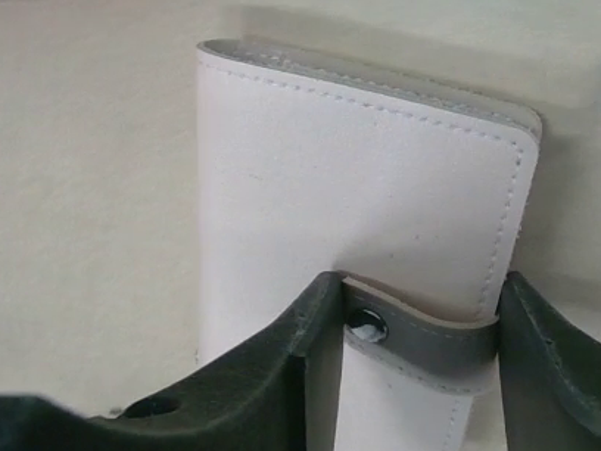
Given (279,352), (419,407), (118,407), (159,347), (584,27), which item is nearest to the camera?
(279,352)

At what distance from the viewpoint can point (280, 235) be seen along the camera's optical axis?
150mm

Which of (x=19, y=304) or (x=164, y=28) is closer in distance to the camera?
(x=164, y=28)

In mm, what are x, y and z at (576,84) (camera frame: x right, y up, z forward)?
(57, 29, 124)

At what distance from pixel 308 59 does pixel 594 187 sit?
2.71 inches

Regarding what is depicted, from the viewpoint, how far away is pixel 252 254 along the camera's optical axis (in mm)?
156

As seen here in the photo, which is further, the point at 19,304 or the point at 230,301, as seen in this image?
the point at 19,304

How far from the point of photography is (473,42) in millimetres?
130

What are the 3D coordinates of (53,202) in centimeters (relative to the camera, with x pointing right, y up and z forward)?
(-7.0, 0.7, 20.2)

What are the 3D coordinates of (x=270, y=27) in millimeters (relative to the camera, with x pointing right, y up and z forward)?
(-6, 45, 149)

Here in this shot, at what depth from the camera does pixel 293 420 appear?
9.6cm

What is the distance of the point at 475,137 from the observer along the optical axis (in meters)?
0.12

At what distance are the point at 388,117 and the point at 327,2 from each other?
0.106ft

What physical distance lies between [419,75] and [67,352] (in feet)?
0.51

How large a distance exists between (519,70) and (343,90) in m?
0.04

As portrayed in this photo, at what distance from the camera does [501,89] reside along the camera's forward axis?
13.1cm

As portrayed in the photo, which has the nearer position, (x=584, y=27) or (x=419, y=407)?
(x=584, y=27)

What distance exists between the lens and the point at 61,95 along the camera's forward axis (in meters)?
0.18

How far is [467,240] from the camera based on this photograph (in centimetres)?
13.0

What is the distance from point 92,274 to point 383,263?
10.4cm

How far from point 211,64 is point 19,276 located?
4.61 inches

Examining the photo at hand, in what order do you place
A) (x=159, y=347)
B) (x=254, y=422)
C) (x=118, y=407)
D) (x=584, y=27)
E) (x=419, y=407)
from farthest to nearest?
1. (x=118, y=407)
2. (x=159, y=347)
3. (x=419, y=407)
4. (x=584, y=27)
5. (x=254, y=422)

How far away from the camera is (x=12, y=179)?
20.5 cm
